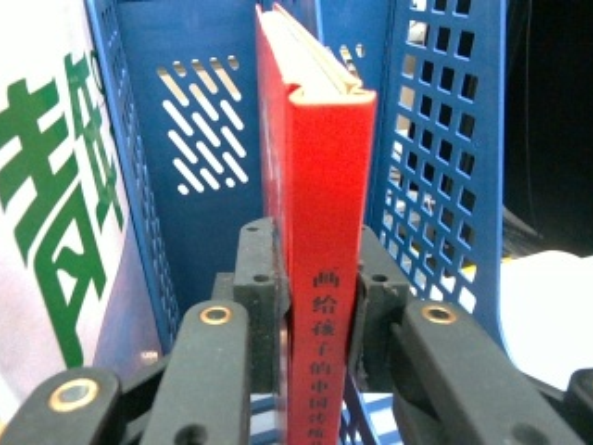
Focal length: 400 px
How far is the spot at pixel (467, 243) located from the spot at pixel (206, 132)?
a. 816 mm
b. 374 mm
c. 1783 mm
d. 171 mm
d.
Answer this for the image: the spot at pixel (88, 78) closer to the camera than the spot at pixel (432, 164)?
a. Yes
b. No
a.
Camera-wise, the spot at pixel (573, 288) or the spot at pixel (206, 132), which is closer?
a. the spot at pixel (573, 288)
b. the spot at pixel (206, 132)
b.
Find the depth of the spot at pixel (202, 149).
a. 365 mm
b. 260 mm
b.
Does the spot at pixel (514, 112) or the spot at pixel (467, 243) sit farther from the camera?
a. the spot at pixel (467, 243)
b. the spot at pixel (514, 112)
b.
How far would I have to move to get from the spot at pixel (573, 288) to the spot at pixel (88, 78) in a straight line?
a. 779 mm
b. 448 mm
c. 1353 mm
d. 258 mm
b.
